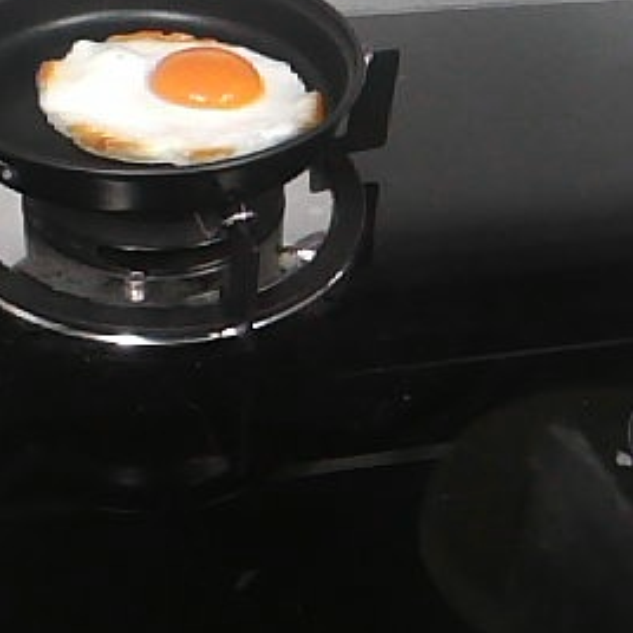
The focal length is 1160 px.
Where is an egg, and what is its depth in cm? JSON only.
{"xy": [142, 98], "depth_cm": 43.5}
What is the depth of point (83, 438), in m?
0.398
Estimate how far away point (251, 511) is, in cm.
37.8
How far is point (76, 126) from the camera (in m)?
0.422
